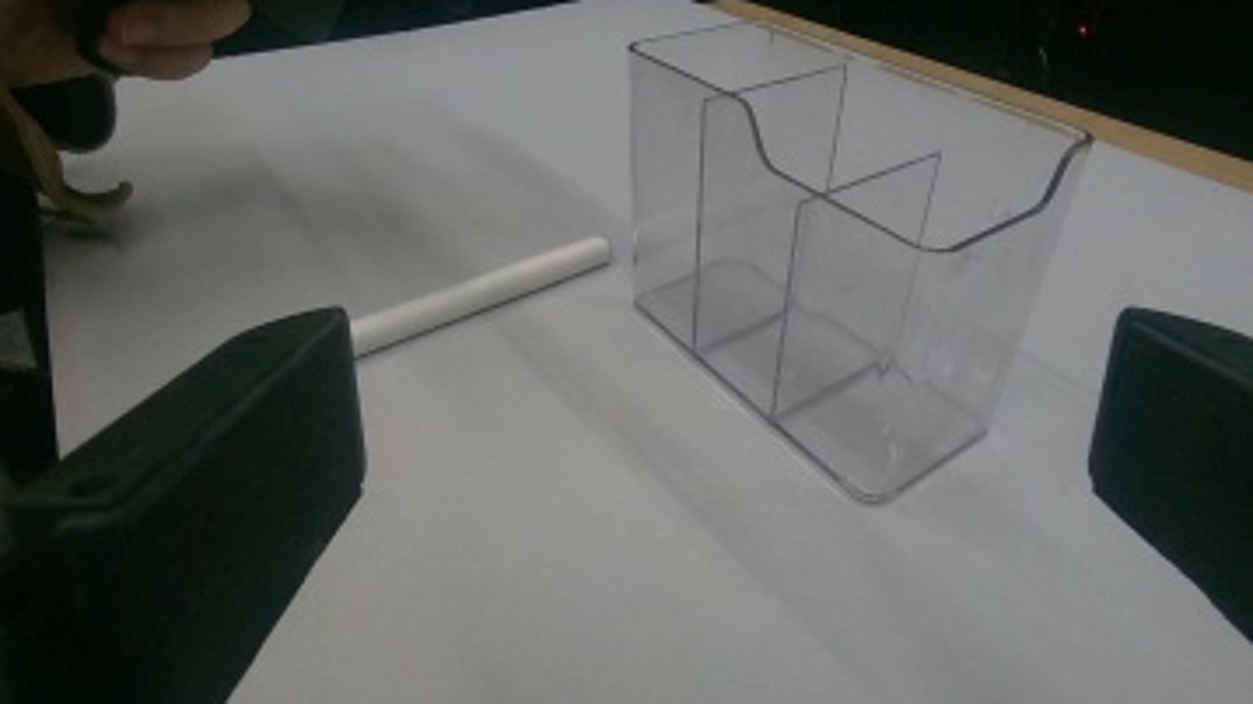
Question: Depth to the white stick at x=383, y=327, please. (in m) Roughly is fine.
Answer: 0.27 m from the camera.

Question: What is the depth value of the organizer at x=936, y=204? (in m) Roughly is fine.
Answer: Approximately 0.23 m.

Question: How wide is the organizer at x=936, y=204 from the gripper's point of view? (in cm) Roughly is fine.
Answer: That'd be about 13 cm.

